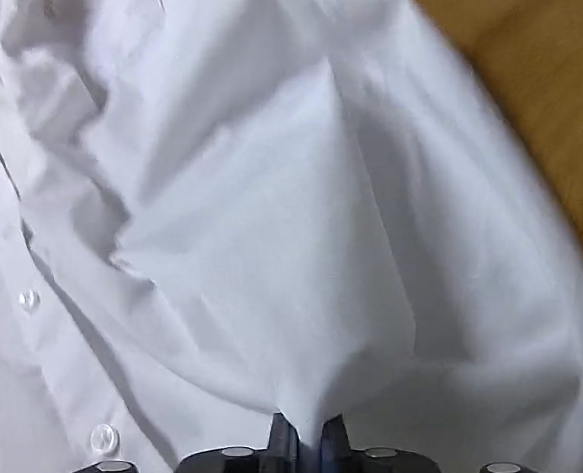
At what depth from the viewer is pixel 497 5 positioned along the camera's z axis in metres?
0.250

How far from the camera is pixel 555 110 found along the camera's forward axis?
209 millimetres

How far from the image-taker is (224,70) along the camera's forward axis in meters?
0.235

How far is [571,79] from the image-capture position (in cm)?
21.3

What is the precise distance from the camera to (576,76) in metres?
0.213

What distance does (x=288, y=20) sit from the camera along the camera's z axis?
240mm
